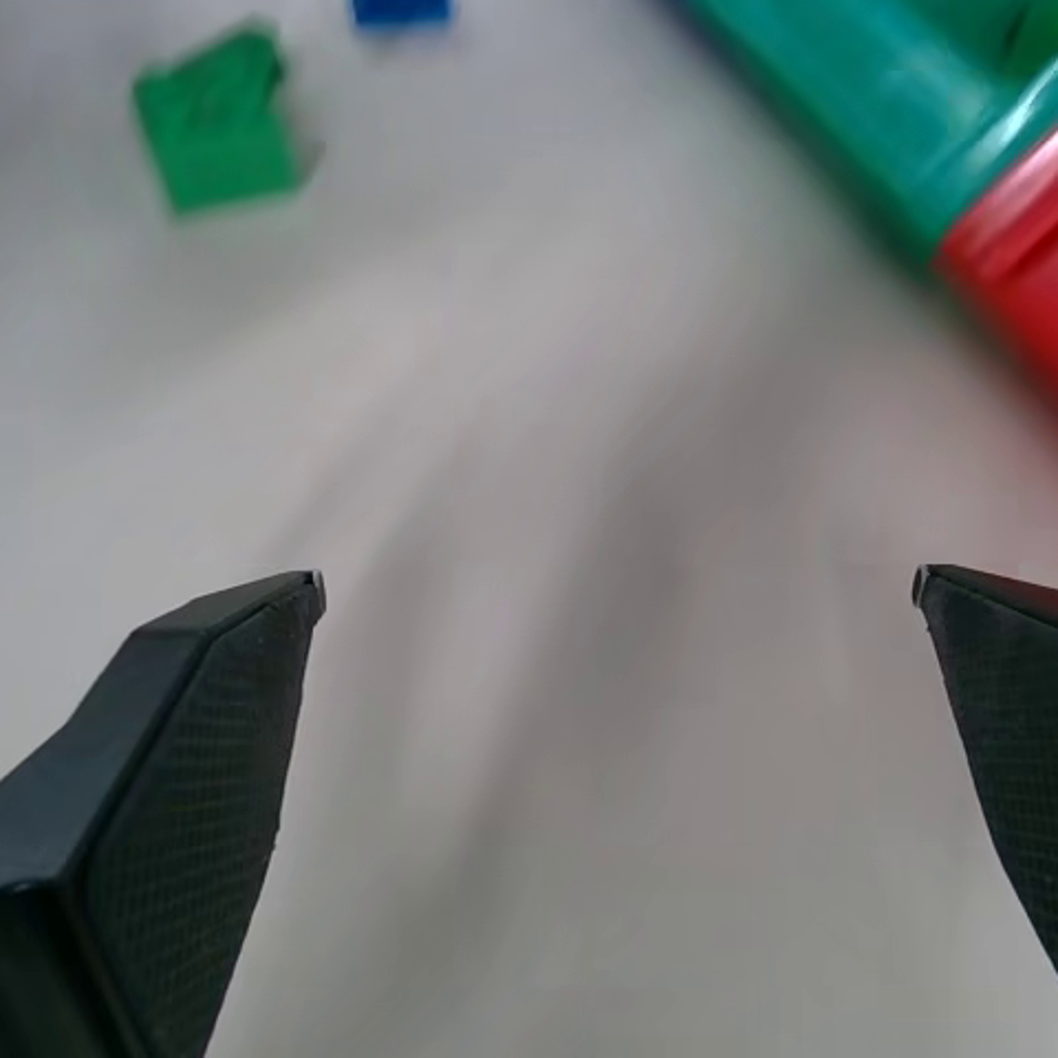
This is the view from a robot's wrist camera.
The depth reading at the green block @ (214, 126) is 20 cm.
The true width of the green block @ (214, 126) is 3 cm.
